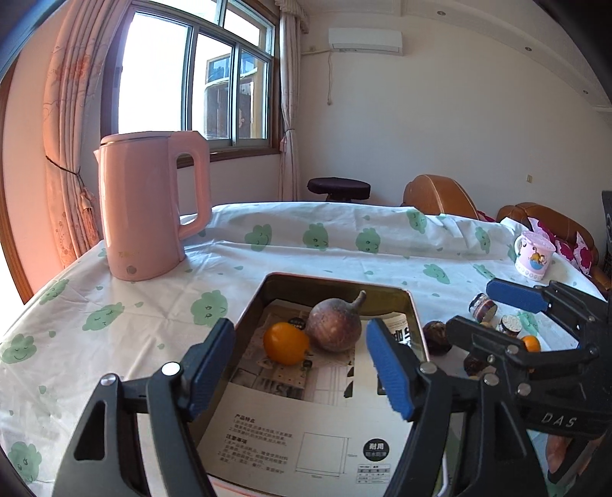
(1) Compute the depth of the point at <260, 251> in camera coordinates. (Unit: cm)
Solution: 36.2 cm
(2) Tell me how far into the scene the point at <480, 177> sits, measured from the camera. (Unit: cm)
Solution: 186.3 cm
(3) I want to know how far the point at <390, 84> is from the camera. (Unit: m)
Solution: 1.786 m
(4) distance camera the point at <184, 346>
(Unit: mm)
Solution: 197 mm
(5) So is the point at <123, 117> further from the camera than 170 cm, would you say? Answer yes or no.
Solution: No
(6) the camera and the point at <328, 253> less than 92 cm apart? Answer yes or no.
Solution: Yes
